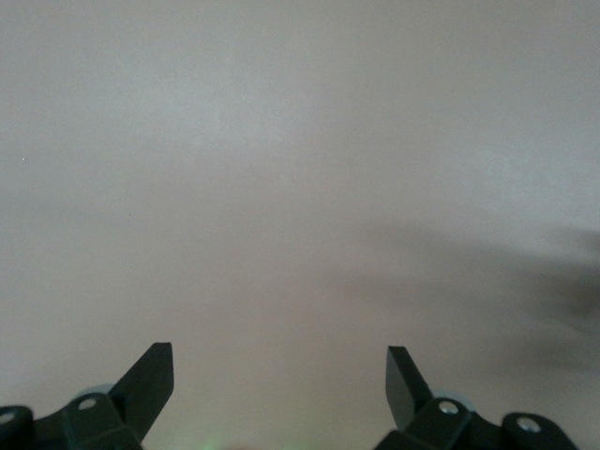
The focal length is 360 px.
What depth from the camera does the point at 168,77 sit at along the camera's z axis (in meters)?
0.579

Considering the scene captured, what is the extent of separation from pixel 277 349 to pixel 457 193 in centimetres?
40.2

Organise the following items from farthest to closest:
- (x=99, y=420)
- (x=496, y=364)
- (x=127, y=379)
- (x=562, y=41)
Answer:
(x=496, y=364) > (x=562, y=41) > (x=127, y=379) > (x=99, y=420)

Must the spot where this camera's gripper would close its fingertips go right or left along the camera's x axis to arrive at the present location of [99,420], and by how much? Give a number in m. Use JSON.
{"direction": "left", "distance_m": 0.046}

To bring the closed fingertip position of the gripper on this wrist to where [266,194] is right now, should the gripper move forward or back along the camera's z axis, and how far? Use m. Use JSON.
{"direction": "forward", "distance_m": 0.435}

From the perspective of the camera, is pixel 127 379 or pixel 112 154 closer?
pixel 127 379

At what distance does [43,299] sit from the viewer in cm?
64.9

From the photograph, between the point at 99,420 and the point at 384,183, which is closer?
the point at 99,420

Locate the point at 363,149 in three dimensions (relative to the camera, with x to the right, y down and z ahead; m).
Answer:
(0.096, -0.127, 0.580)

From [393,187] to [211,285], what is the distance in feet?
1.143

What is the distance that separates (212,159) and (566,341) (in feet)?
2.190

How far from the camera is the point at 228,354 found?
645mm

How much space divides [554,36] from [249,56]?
18.15 inches

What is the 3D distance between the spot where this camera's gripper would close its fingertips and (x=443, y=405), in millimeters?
80

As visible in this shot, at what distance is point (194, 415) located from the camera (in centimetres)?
66.8

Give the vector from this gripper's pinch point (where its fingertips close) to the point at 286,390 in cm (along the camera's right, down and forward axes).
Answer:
(-1.9, 22.8, 48.6)

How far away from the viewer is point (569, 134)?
0.559 metres

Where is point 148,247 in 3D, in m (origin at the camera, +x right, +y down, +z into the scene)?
(-0.266, 0.031, 0.624)

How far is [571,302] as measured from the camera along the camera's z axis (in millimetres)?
598

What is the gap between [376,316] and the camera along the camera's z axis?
620mm

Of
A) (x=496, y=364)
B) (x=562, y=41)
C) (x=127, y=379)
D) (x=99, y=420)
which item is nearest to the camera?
(x=99, y=420)

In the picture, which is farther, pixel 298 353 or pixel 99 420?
pixel 298 353

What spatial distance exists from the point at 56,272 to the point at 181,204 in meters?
0.263

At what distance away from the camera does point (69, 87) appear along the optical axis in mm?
589

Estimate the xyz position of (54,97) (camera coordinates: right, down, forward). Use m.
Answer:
(-0.409, -0.216, 0.593)

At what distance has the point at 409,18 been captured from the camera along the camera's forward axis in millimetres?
547

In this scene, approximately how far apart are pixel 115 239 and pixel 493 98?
2.163ft
